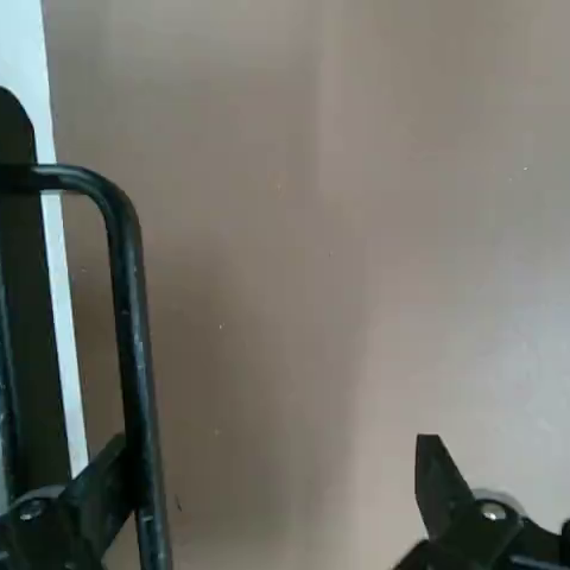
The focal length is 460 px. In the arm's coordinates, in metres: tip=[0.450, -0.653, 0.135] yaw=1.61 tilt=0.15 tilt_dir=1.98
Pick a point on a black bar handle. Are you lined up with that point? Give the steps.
Black bar handle: at (13, 177)
Where the gripper would land: (267, 359)
Gap right in the picture: about -0.073 m
Gap up in the picture: about 0.084 m
Picture right, in the arm's axes = (cos(yaw), sin(yaw)) = (cos(1.61), sin(1.61)) = (-0.039, 0.999)
Picture up, in the arm's axes = (-sin(yaw), cos(yaw)) = (-0.999, -0.039)
Move = gap right * picture right + gap up * picture up = -0.073 * (-0.039, 0.999) + 0.084 * (-0.999, -0.039) = (-0.081, -0.076) m
New position = tip + move = (0.450, -0.653) + (-0.081, -0.076) = (0.369, -0.729) m
Length of the move = sqrt((-0.081)^2 + (-0.076)^2) = 0.111 m
Lined up (within 0.02 m)? 0.111 >= 0.02, so no
